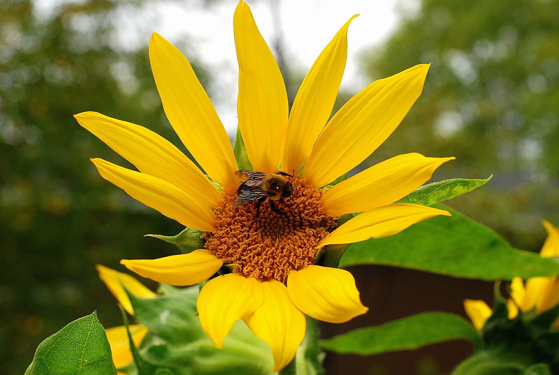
(1) Measure how far the orange flower disc near (270, 233) and the curled petal near (315, 101) are from each other.
(A) 6.7 inches (B) 1.6 inches (C) 0.8 inches (D) 3.3 inches
Solution: (B) 1.6 inches
(2) Is it the green leaf near (404, 335) or the curled petal near (315, 101) that's farther from the camera?
(A) the curled petal (B) the green leaf
Solution: (B) the green leaf
